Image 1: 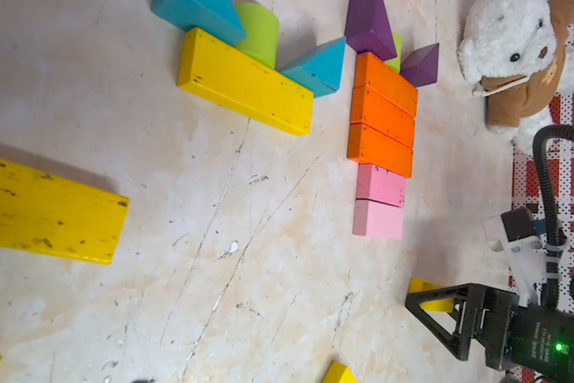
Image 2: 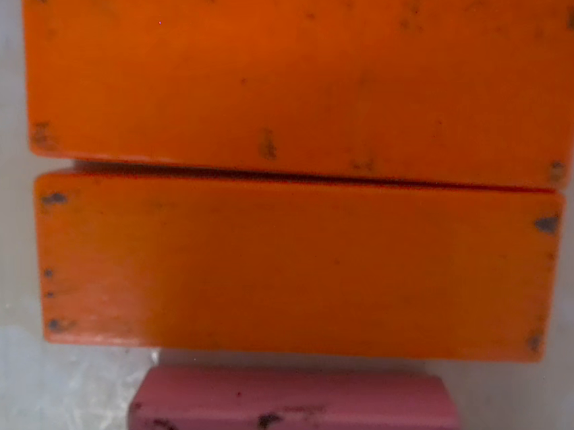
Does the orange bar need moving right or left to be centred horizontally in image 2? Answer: Right.
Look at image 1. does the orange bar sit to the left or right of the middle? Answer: Right.
